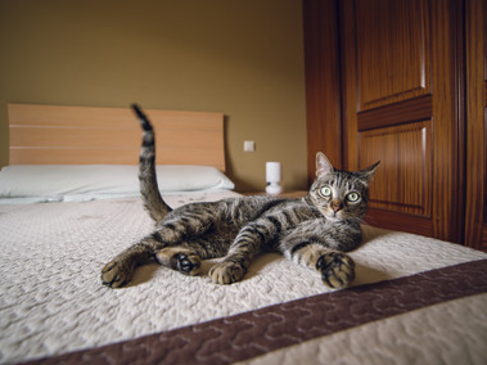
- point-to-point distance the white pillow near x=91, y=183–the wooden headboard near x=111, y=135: 42 centimeters
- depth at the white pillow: 132 centimeters
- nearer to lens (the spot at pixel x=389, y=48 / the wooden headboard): The spot at pixel x=389, y=48
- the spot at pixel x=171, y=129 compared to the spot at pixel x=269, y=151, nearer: The spot at pixel x=171, y=129
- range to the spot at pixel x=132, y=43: 168 centimeters
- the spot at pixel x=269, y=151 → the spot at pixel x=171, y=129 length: 72 centimeters
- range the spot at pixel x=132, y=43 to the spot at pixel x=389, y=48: 144 centimeters
